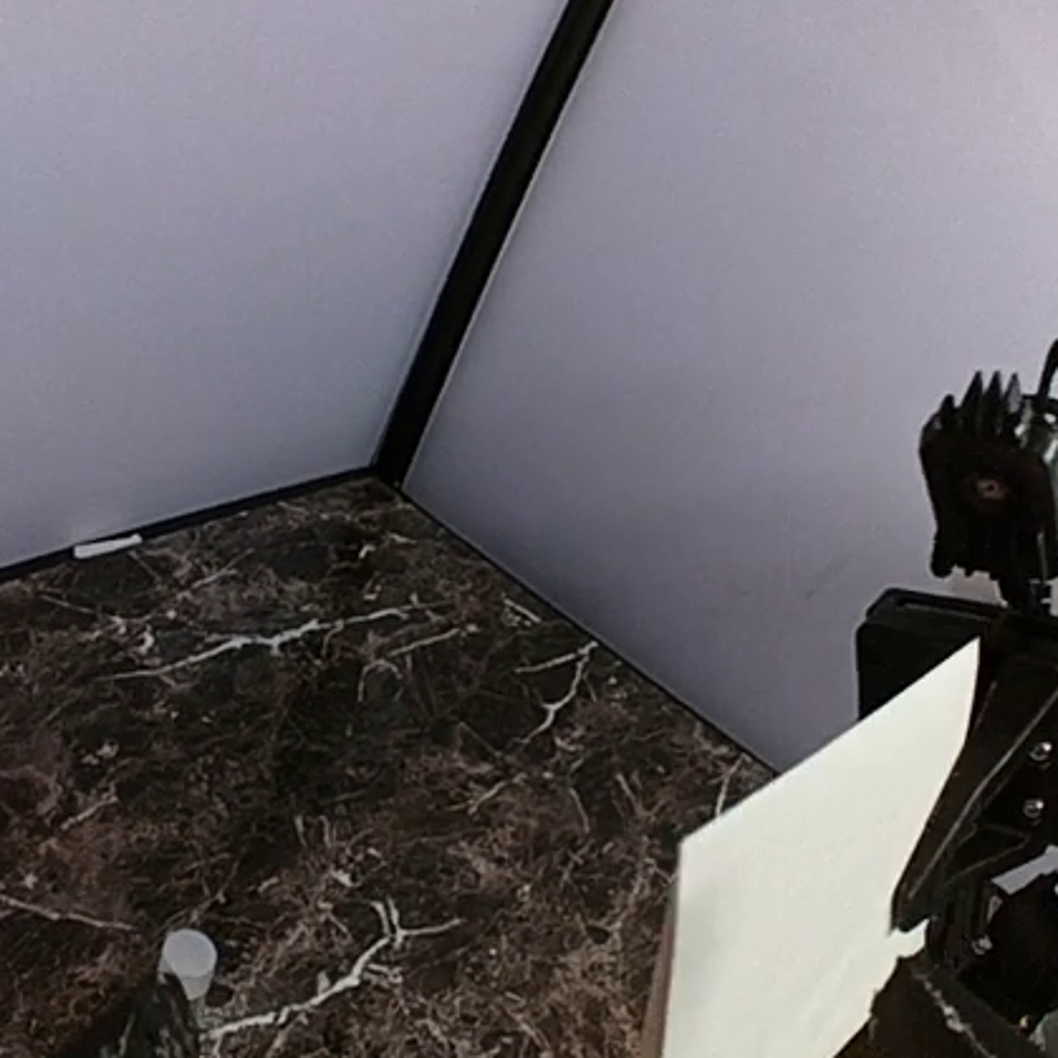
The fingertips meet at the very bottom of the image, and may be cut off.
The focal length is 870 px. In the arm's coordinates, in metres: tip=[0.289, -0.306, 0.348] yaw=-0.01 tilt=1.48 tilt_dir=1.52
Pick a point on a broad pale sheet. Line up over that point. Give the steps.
Broad pale sheet: at (784, 945)
Spot straight below the gripper: below the image
Error right in the image ≈ 0.059 m
Error up in the image ≈ 0.039 m
Image right, in the arm's axes = (cos(yaw), sin(yaw)) = (cos(-0.01), sin(-0.01)) = (1.000, -0.010)
Image up, in the arm's axes = (-sin(yaw), cos(yaw)) = (0.010, 1.000)
Move = error right × image right + error up × image up = 0.059 × (1.000, -0.010) + 0.039 × (0.010, 1.000) = (0.059, 0.038) m
Target = tip + move = (0.289, -0.306) + (0.059, 0.038) = (0.348, -0.268) m
Distance to move = √(0.059² + 0.038²) = 0.070 m
Lined up already (within 0.02 m)? 0.070 ≥ 0.02, so no
